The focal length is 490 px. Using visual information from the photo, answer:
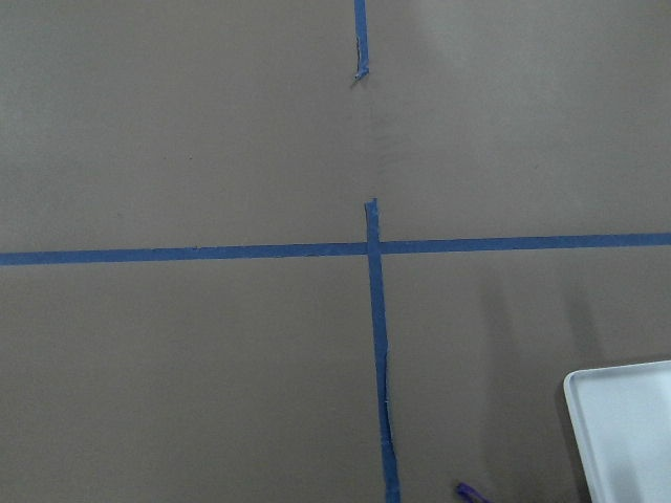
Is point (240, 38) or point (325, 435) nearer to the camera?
point (325, 435)

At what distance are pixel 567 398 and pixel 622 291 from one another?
0.092 meters

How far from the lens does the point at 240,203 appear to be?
38.2 cm

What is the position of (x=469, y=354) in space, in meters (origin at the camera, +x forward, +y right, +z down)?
(0.342, 0.093, 0.070)

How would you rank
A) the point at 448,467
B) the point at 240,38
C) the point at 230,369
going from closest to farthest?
the point at 448,467 → the point at 230,369 → the point at 240,38

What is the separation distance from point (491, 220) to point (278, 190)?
0.167 m

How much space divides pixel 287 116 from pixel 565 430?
314mm

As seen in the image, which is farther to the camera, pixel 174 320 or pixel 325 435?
pixel 174 320

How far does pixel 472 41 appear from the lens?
1.425 ft

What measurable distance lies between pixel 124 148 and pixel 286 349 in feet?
0.703

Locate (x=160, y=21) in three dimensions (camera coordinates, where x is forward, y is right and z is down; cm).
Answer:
(44.4, -16.0, -21.3)

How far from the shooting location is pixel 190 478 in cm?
31.7

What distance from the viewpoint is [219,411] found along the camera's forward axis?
0.330 metres

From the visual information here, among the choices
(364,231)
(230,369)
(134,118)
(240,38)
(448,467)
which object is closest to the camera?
(448,467)

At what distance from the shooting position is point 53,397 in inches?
13.14

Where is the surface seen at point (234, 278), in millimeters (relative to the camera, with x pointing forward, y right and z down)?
(362, -75, 18)

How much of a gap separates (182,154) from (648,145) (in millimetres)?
380

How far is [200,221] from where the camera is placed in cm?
37.7

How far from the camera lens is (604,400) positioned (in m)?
0.329

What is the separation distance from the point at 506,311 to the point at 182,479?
9.79 inches

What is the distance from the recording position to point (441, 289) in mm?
358

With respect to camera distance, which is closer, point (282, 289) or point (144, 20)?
point (282, 289)

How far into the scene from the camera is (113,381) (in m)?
0.337
